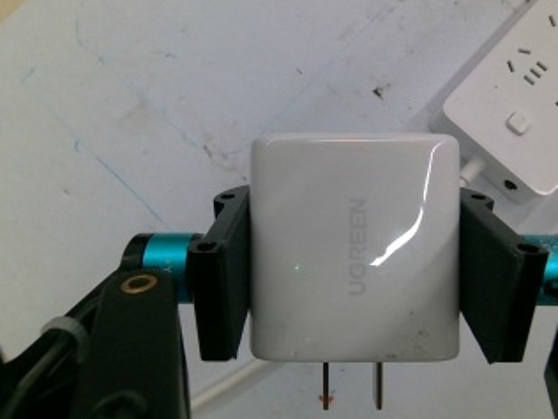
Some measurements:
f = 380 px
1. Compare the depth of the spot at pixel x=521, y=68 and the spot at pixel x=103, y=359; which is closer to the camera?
the spot at pixel x=103, y=359
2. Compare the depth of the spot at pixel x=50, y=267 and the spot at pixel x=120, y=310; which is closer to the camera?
the spot at pixel x=120, y=310
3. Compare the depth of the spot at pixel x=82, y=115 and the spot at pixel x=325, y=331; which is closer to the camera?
the spot at pixel x=325, y=331
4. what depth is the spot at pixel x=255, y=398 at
0.242 m
